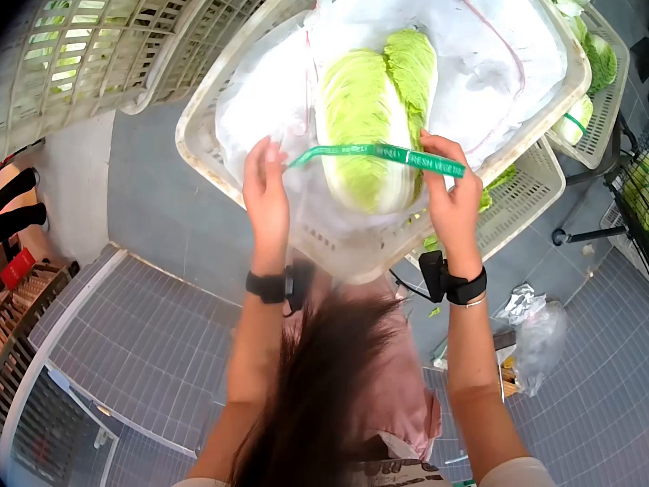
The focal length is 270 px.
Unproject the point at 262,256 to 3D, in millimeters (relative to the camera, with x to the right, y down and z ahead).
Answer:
(-75, 15, 323)

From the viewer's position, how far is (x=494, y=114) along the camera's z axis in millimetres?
304

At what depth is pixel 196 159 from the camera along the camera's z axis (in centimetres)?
37.7

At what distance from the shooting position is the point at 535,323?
4.477 ft

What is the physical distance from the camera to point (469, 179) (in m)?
0.253

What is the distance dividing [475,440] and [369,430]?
17.1 cm

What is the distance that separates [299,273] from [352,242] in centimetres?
17.1

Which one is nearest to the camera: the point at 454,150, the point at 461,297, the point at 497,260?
the point at 454,150

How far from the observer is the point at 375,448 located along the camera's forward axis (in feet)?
1.043

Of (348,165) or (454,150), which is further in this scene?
(348,165)

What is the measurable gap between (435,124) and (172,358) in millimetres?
1332

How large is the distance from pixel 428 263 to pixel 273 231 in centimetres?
20.3

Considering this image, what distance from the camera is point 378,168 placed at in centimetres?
29.3

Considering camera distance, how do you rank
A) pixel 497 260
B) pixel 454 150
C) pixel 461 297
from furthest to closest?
pixel 497 260
pixel 461 297
pixel 454 150

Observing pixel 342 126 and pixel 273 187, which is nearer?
pixel 342 126

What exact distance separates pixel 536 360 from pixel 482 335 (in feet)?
5.289

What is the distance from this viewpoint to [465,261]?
283mm

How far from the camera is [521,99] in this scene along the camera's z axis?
0.906ft

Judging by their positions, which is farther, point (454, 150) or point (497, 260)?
point (497, 260)

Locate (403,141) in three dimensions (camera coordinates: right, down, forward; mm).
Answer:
(87, -116, 283)

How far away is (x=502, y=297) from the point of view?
54.38 inches

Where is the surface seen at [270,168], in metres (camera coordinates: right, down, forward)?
(-0.064, -0.088, 0.309)

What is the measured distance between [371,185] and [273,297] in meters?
0.186
